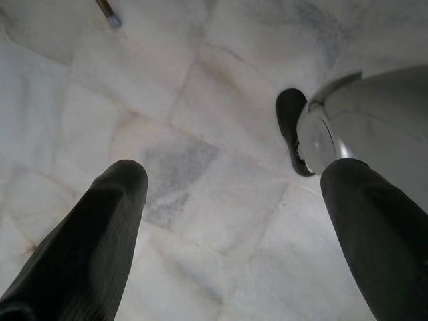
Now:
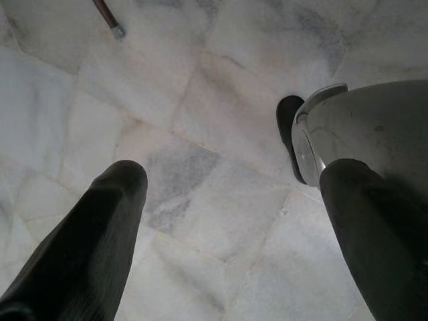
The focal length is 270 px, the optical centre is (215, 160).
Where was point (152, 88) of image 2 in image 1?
[149, 80]
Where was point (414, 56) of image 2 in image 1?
[410, 50]
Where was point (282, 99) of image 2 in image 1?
[281, 92]
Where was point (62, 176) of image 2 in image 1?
[55, 171]
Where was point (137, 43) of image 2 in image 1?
[134, 34]
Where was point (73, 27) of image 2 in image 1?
[66, 16]
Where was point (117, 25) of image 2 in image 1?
[113, 14]
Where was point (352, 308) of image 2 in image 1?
[348, 297]
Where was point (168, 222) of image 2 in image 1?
[166, 216]
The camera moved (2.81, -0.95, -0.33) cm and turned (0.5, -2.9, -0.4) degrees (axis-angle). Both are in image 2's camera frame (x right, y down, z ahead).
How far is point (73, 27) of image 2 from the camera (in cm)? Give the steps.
In image 1: (66, 16)
Lens distortion: small
Without the rotation = (66, 16) rotated by (-0.5, 2.9, 0.4) degrees = (85, 22)
Disparity in x = 85 - 73 = 12 px
Pixels from centre = 85 - 215 = -130 px
Depth = (focal length × move right - pixels from centre × move ahead) / disparity = (270 × 2.81 - (-130) × (-0.33)) / 12 = (758.7 - 42.9) / 12 = 715.8 / 12 = 59.6 cm
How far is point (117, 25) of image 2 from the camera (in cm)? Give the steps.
In image 1: (113, 14)
Lens distortion: small
Without the rotation = (113, 14) rotated by (-0.5, 2.9, 0.4) degrees = (130, 19)
Disparity in x = 130 - 117 = 13 px
Pixels from centre = 130 - 215 = -85 px
Depth = (focal length × move right - pixels from centre × move ahead) / disparity = (270 × 2.81 - (-85) × (-0.33)) / 13 = (758.7 - 28.05) / 13 = 730.65 / 13 = 56.2 cm
